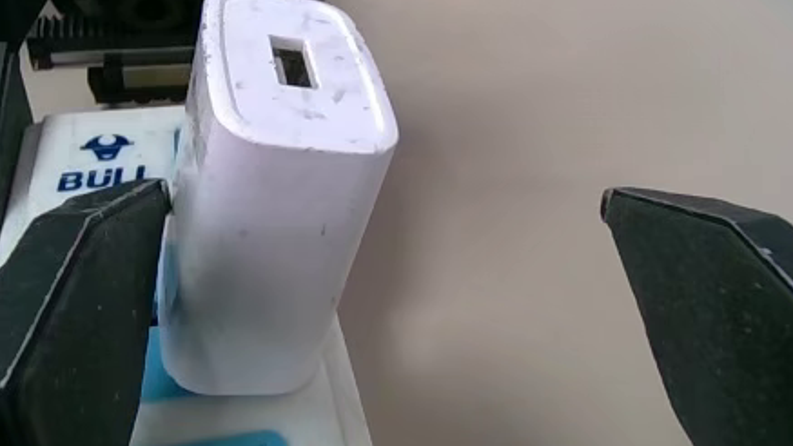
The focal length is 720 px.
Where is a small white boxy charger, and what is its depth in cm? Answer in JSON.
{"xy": [291, 131], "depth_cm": 8.5}
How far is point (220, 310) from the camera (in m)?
0.095
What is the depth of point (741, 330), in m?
0.073
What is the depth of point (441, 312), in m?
0.159
